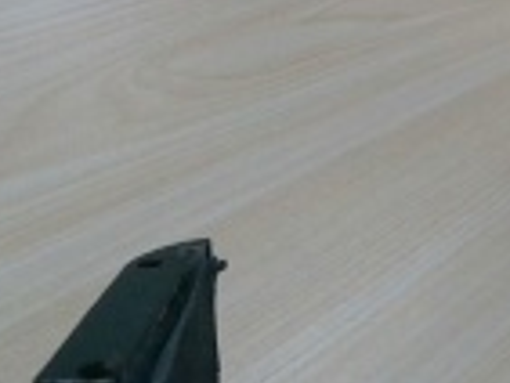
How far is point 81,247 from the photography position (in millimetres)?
218

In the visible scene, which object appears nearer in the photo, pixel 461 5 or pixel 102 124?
pixel 102 124

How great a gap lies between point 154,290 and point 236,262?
13.3 centimetres

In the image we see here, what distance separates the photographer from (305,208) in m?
0.238

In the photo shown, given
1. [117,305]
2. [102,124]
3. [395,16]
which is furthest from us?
[395,16]

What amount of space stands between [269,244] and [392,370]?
0.053 metres

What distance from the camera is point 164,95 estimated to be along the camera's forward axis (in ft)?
0.898

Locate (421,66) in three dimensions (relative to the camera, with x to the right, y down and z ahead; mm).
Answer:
(66, -49, 307)

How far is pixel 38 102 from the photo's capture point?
264 mm

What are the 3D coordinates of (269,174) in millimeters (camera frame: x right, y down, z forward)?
(5, -5, 248)

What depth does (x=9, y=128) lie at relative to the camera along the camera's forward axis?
0.828 ft

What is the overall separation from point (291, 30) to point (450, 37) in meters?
0.069

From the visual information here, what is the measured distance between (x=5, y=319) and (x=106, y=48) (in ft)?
0.407

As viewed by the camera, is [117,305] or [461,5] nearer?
[117,305]

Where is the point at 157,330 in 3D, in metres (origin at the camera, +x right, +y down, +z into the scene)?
(-0.010, 0.014, 0.080)

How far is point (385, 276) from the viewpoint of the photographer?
0.220m

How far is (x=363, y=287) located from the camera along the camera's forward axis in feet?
0.708

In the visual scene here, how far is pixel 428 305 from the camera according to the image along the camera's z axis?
0.212 m

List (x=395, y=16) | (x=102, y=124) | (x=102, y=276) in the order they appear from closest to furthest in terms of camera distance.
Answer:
(x=102, y=276) → (x=102, y=124) → (x=395, y=16)

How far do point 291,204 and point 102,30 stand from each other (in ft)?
0.358

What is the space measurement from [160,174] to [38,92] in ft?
0.183

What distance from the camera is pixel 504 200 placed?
0.251 meters
